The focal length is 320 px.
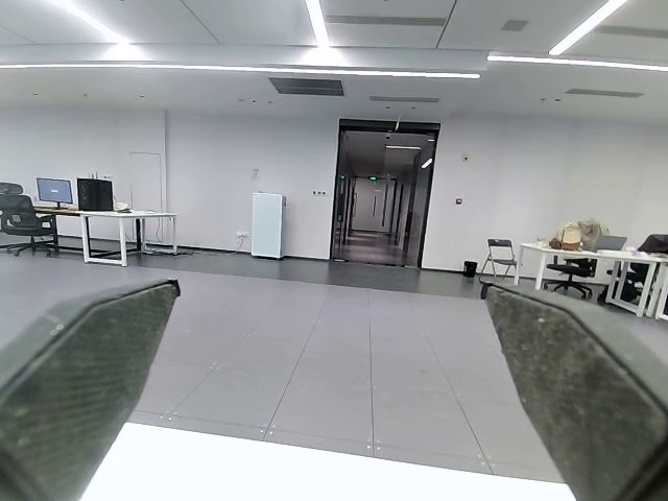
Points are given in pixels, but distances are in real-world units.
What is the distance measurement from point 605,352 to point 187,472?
0.422m

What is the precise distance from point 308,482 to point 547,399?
358mm

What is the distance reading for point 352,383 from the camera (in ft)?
6.399

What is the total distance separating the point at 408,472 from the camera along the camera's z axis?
1.216ft

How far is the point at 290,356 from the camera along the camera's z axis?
2.226 metres

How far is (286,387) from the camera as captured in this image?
1.852 meters

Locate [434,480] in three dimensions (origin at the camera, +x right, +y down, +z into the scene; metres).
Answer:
(0.117, 0.242, 0.362)

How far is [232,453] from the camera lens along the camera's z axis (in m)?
0.383

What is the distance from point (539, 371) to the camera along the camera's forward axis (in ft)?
0.231

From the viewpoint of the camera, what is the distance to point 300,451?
1.281 feet

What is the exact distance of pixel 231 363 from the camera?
6.797 feet

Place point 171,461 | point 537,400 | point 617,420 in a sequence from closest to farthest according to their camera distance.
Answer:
1. point 617,420
2. point 537,400
3. point 171,461

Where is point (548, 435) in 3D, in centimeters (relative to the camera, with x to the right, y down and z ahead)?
(4.6, 3.5, 6.7)

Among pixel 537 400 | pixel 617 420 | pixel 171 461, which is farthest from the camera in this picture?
pixel 171 461

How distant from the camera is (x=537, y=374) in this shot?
0.233 feet

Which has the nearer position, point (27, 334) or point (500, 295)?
point (27, 334)

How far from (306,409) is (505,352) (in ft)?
5.748

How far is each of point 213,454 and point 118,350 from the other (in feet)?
1.260

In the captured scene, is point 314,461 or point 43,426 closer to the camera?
point 43,426

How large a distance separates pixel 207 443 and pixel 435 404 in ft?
5.528

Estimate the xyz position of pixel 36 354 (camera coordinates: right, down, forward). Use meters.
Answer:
(-0.049, 0.014, 0.052)

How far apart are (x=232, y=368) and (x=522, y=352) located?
2.144 meters

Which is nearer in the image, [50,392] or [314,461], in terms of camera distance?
[50,392]
